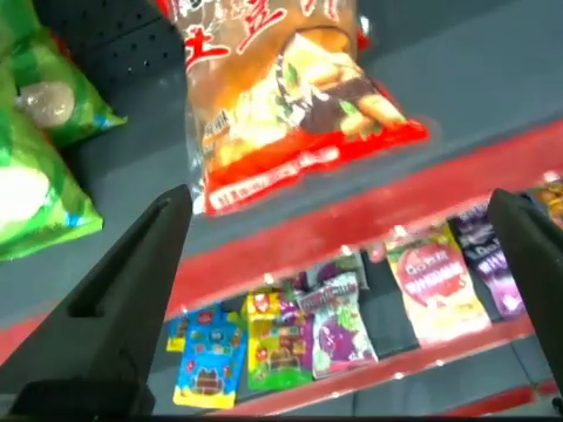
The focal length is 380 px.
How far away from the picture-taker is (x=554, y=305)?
8.6 cm

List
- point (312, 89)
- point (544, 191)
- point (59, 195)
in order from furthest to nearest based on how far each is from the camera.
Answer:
1. point (544, 191)
2. point (59, 195)
3. point (312, 89)

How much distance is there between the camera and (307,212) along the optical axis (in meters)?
0.272

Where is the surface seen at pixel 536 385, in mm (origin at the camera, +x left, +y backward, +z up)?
(-562, -801, -384)

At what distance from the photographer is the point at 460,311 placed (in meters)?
0.569

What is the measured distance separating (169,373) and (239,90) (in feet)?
1.966

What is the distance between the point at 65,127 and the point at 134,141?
7.8 cm

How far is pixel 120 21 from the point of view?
17.28 inches

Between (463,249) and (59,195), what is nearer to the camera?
(59,195)

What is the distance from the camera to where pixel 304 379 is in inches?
23.79

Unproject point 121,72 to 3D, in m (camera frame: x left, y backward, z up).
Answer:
(0.185, -0.472, 0.162)

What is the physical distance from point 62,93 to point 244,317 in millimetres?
446

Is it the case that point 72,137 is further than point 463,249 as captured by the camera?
No

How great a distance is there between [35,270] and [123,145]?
0.475ft

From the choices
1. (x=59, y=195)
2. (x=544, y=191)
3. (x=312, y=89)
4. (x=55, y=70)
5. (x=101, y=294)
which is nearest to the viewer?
(x=101, y=294)

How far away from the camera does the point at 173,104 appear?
0.429m

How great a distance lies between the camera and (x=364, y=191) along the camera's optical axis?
264 millimetres

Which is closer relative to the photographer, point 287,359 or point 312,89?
point 312,89

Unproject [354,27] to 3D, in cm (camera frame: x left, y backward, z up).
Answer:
(-5.5, -28.4, 13.5)

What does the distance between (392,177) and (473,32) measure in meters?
0.166

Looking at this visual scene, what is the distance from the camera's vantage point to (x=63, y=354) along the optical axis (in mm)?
71

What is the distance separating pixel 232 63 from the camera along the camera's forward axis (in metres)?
0.288

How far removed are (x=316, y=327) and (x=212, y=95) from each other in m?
0.446
